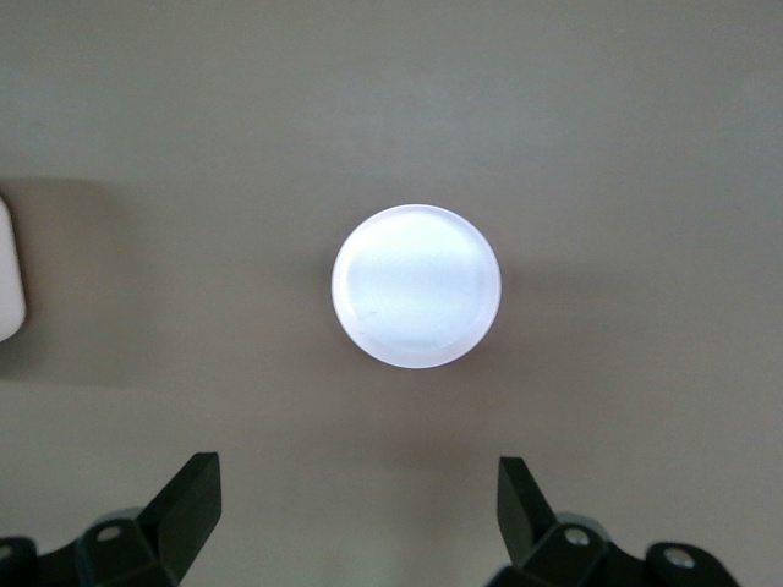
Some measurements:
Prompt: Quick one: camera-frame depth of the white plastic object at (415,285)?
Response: roughly 535 mm

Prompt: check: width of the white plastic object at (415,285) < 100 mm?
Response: no

